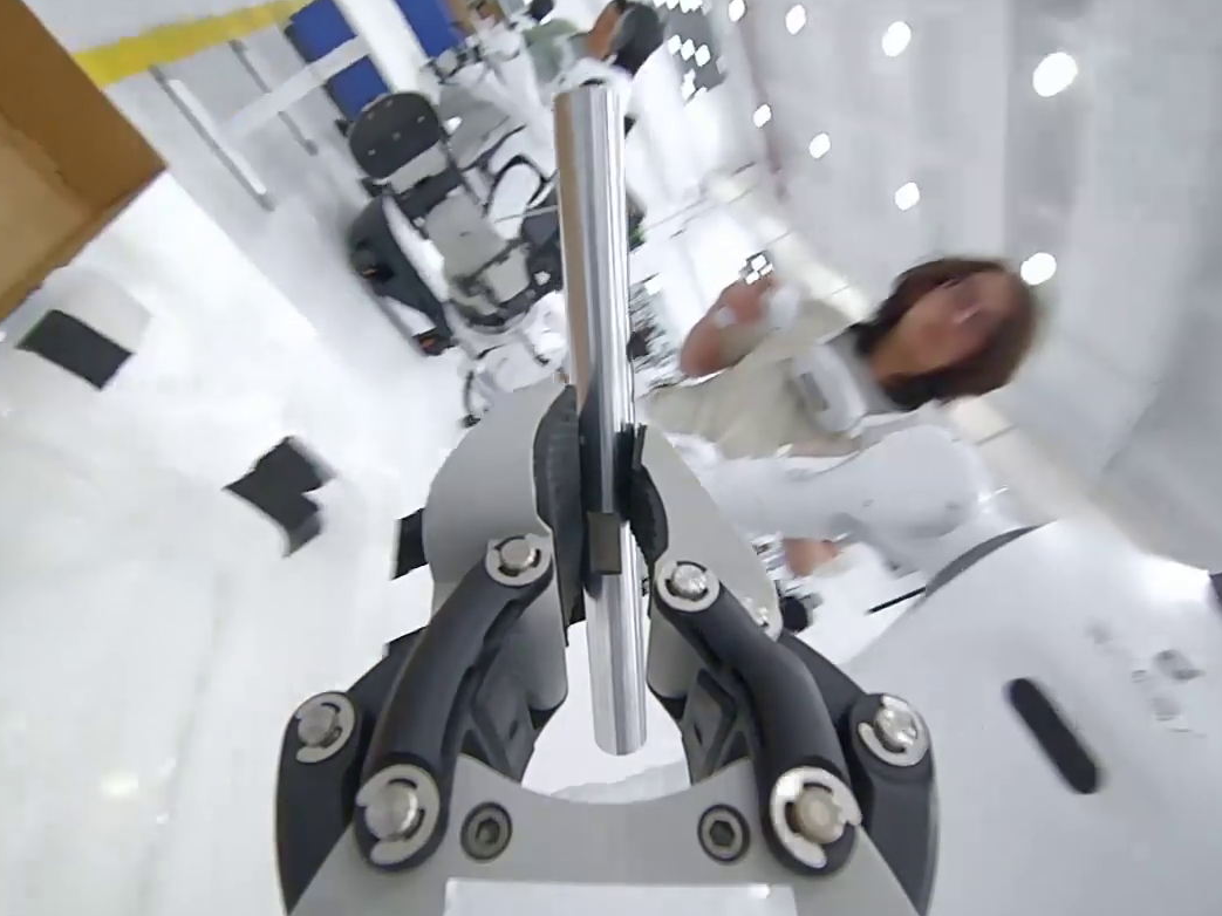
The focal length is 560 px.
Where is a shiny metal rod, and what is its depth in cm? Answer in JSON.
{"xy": [592, 127], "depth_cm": 10.6}
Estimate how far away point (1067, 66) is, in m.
2.943
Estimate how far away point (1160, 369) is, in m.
3.326
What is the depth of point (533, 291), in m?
0.425
